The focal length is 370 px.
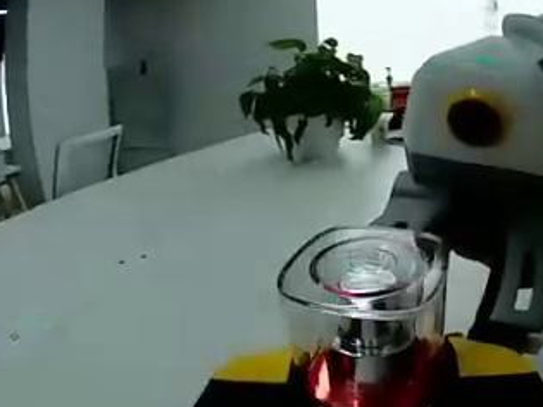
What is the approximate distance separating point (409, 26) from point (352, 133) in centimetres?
154.2

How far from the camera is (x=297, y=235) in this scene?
1.679 ft

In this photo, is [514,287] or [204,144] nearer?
[514,287]

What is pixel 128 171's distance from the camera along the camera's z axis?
11.680 ft

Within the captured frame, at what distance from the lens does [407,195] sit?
169 mm

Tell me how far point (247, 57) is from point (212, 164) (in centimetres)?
180.5

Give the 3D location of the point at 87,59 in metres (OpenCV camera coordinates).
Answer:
(-1.512, -1.032, 2.420)

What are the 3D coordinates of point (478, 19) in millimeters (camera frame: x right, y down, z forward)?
(1230, -1158, 1784)

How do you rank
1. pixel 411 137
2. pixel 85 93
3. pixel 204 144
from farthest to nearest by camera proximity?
pixel 204 144 > pixel 85 93 > pixel 411 137

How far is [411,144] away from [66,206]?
2.910 feet

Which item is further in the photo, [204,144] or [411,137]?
[204,144]

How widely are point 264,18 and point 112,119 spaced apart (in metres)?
1.983

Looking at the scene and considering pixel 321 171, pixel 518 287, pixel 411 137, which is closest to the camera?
pixel 518 287

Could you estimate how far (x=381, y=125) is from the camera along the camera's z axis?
1.105 metres

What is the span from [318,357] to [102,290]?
0.408 meters

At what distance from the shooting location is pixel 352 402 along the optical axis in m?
0.082

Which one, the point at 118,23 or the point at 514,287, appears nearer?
the point at 514,287

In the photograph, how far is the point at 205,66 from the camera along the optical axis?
2785 mm

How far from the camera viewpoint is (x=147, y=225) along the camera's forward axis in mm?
624

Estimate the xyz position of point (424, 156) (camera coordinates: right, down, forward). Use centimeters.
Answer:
(6.9, -2.1, 15.3)

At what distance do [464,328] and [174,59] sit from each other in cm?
314.1

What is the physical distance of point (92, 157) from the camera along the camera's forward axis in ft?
3.758

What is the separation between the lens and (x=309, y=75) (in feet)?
2.768
